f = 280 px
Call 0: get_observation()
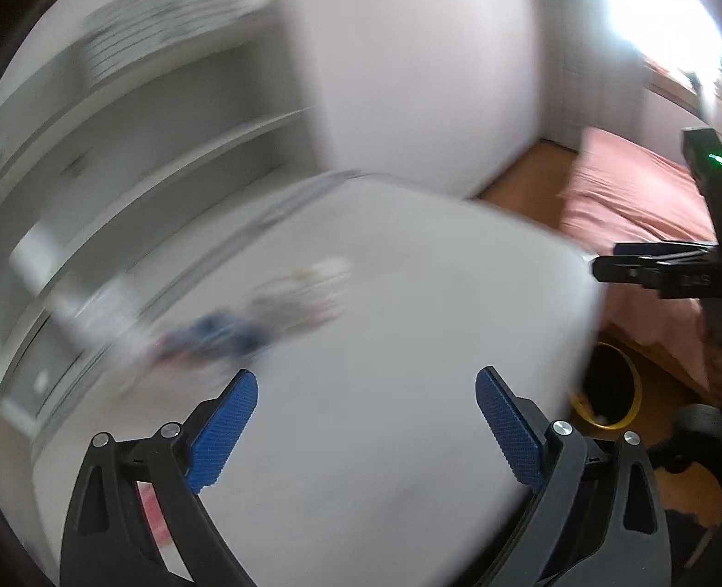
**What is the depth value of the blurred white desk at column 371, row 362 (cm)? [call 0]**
19.8 centimetres from the camera.

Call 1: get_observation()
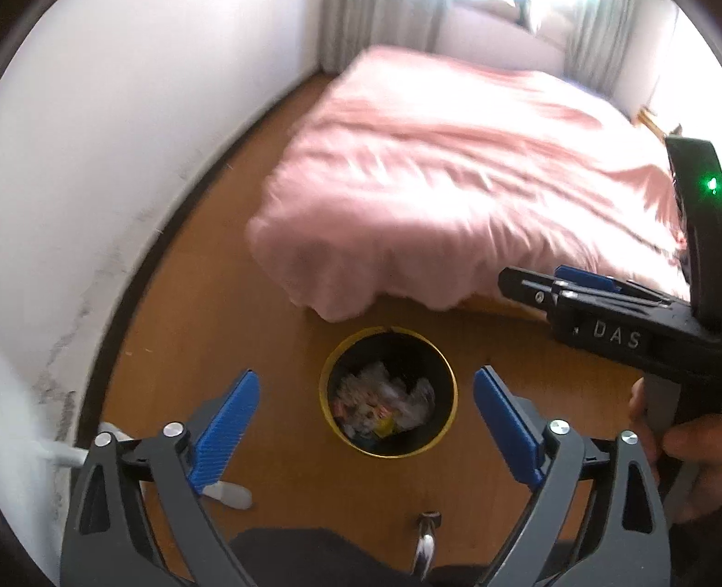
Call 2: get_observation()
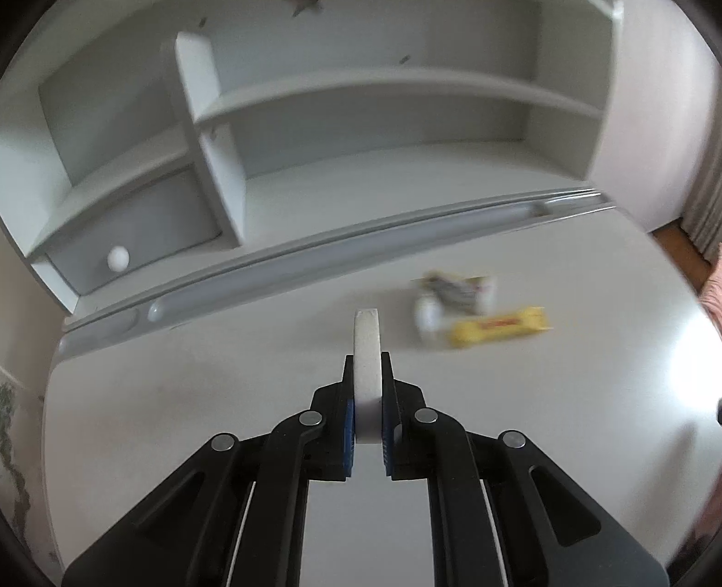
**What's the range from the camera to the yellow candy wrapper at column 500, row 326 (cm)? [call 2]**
17.0 centimetres, roughly.

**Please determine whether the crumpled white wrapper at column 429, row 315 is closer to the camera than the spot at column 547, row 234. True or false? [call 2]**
true

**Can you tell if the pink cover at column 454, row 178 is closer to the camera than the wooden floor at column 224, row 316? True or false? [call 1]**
true

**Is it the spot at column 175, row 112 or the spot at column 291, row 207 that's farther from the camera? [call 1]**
The spot at column 175, row 112, by depth.

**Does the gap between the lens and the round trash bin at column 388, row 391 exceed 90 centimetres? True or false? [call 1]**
false

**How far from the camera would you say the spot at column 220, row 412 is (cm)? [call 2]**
15.1 centimetres.

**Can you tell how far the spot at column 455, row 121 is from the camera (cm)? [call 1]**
About 72.6 centimetres from the camera.

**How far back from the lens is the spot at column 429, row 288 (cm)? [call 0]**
I'd estimate 23.6 centimetres.

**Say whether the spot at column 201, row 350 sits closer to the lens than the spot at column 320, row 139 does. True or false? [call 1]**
false

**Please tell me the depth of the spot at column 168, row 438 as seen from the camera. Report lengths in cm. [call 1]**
It's about 6.7 centimetres away.

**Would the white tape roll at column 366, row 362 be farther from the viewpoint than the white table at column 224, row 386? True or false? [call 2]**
false

